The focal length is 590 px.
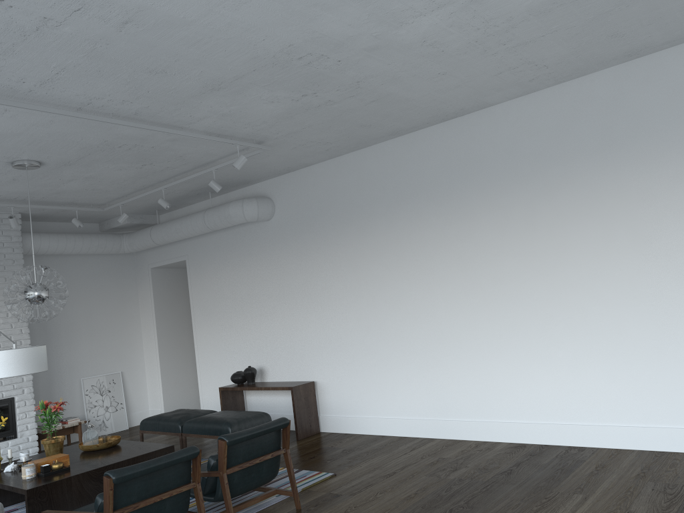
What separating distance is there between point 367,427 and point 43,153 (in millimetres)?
4394

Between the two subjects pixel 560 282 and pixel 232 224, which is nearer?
pixel 560 282

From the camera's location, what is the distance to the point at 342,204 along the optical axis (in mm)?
6934

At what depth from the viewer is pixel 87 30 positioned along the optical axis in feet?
11.1

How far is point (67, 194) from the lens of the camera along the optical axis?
7204mm

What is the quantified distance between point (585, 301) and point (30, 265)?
7.34 meters

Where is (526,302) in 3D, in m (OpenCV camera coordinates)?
(1.72, 0.43, 5.55)

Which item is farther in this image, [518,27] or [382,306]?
[382,306]

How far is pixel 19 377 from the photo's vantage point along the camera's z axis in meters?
7.56

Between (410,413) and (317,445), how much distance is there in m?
1.09

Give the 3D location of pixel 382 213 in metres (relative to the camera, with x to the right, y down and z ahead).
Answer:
(0.45, -0.48, 6.57)

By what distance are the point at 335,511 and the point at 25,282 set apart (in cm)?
348

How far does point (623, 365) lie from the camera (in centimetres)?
502

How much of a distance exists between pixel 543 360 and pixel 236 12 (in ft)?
13.0

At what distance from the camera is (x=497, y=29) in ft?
13.2

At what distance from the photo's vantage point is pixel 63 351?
8623 millimetres

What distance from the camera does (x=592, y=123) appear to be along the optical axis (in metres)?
5.14

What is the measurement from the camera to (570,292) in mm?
5286

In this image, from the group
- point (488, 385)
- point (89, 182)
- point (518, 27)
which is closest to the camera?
point (518, 27)

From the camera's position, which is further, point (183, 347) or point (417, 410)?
point (183, 347)

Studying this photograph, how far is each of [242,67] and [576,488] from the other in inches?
150

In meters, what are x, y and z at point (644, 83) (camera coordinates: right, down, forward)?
(2.49, -1.42, 4.88)

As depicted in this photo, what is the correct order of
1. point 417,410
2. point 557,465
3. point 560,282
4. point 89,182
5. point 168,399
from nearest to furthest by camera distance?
point 557,465
point 560,282
point 417,410
point 89,182
point 168,399
